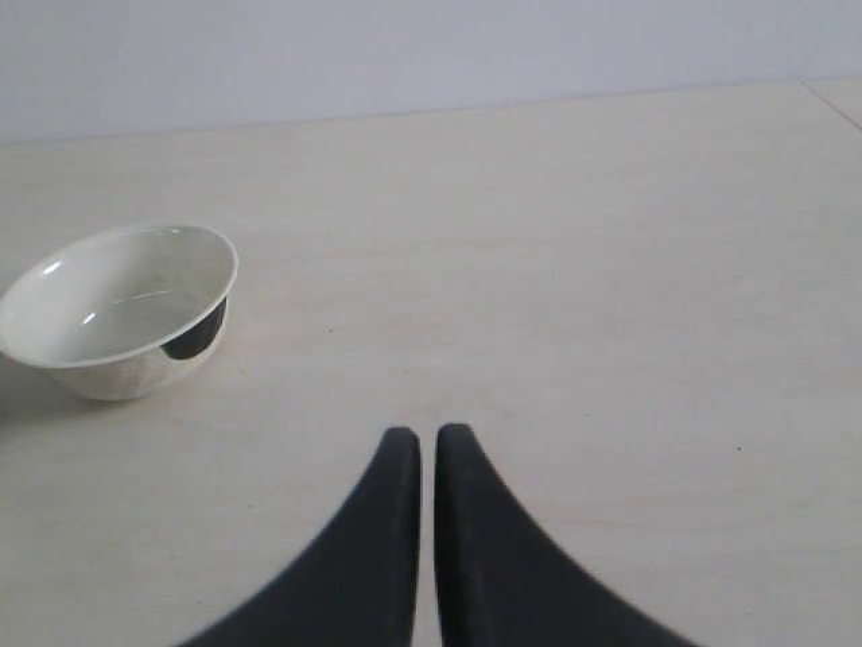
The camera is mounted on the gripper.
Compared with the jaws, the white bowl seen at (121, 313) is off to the left.
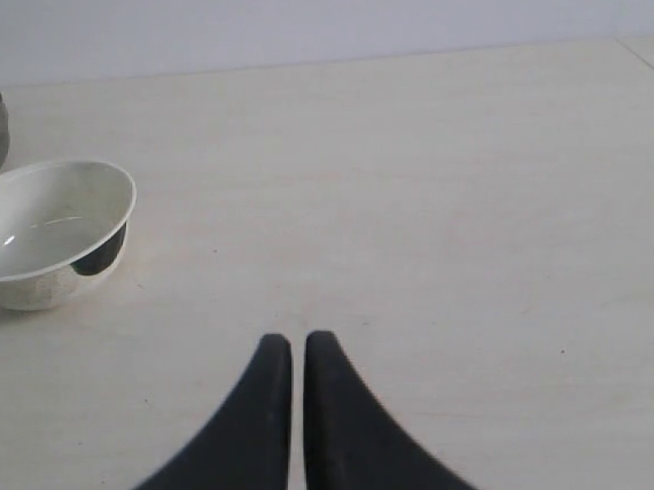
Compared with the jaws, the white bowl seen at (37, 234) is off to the left.
